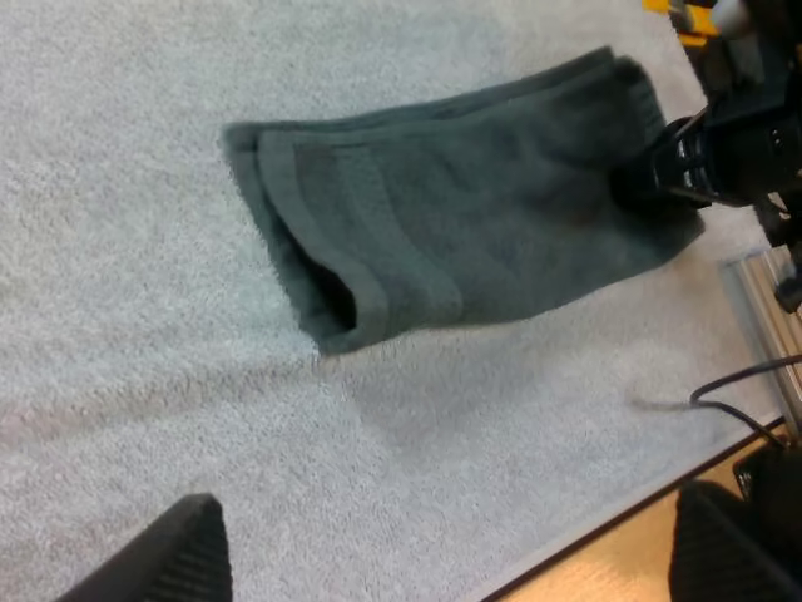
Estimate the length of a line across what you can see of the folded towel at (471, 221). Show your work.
Physical size ≈ 15.0 cm
Opposite edges: (446, 99), (492, 324)
Size in pixels = √((492 - 446)² + (324 - 99)²) = 230 px
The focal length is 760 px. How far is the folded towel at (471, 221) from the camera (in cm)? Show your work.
Depth = focal length × physical size / size in pixels = 760 × 15.0 / 230 = 49.6 cm
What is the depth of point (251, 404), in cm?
36.0
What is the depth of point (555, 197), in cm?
51.4
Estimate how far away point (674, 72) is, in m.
0.674
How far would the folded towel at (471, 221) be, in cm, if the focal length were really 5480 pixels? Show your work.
Depth = focal length × physical size / size in pixels = 5480 × 15.0 / 230 = 357.4 cm
